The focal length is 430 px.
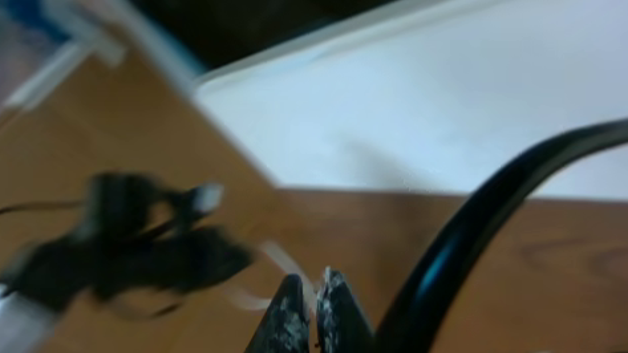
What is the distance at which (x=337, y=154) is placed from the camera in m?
0.92

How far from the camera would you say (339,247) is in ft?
2.97

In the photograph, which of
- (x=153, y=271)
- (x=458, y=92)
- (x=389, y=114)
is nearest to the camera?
(x=153, y=271)

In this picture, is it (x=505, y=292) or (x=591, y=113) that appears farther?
(x=505, y=292)

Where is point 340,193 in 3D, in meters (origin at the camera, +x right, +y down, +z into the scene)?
(0.062, 0.038, 1.029)

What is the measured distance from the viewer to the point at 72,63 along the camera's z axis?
33.20 inches

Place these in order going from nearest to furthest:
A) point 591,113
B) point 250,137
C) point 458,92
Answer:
point 591,113, point 458,92, point 250,137

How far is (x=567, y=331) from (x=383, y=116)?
0.40m

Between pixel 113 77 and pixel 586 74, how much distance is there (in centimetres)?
85.1

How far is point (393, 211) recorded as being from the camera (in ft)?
2.88

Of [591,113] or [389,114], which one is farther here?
[389,114]

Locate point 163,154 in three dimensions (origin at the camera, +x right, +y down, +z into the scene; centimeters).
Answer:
(-34.9, -5.2, 99.4)

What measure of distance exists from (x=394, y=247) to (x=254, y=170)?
49.3cm

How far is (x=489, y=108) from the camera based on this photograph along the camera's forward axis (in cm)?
60.8

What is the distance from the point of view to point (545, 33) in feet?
1.57

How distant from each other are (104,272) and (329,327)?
412mm

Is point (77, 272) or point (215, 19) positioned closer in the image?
point (77, 272)

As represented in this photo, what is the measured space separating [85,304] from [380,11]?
840 mm

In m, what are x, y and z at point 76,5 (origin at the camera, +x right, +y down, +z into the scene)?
(-0.479, -0.344, 0.833)

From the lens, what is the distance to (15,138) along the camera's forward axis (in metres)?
0.80

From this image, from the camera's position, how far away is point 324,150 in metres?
0.94

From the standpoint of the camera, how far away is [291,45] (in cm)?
75.4

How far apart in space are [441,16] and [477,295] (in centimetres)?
40.6
